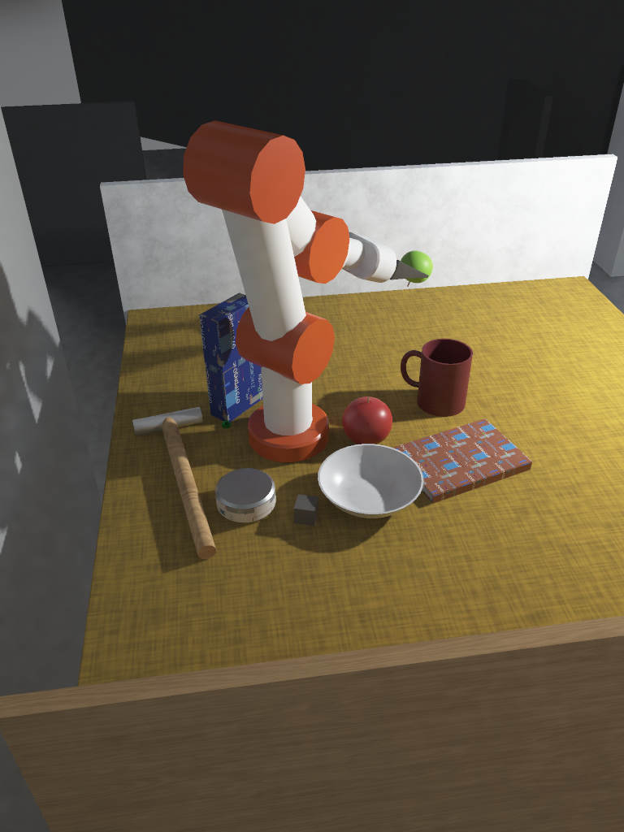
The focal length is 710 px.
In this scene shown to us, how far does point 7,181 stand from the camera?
49.45 inches

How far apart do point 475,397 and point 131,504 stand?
60.5 cm

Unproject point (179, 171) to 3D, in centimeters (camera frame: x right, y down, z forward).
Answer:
(-87.7, -162.2, 473.3)

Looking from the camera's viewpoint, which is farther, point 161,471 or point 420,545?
point 161,471

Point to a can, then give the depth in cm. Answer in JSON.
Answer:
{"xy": [245, 495], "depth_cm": 99.3}

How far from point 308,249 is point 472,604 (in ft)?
1.72

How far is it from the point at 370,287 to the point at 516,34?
2.65 m

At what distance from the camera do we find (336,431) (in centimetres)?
116.5

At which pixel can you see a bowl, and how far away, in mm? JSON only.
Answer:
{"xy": [370, 480], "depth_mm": 1061}

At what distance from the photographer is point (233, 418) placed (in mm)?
1191

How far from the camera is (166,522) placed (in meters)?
1.00

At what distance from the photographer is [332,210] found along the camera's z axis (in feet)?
4.73

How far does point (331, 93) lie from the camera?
4255mm

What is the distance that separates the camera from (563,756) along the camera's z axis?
0.75 metres

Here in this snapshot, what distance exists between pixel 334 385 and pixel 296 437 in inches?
8.10

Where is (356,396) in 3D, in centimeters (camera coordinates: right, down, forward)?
(7.7, -3.3, 124.2)

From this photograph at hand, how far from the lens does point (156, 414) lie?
1206 millimetres

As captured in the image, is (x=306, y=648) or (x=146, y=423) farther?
(x=146, y=423)

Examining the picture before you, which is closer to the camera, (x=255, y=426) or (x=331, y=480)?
(x=331, y=480)
